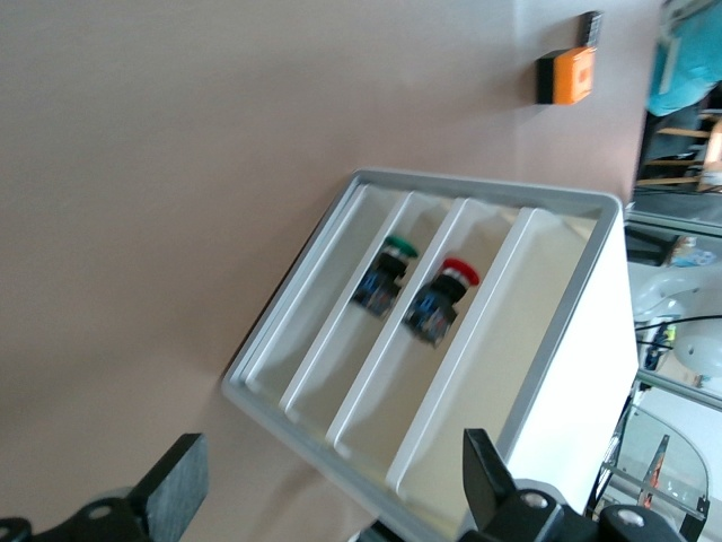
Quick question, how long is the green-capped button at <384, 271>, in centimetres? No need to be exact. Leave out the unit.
8
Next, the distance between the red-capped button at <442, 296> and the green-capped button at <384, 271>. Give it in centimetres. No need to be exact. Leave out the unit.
7
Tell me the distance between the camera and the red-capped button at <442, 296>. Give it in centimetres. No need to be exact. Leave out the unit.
39
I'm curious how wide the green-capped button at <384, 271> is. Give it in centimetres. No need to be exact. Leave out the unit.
3
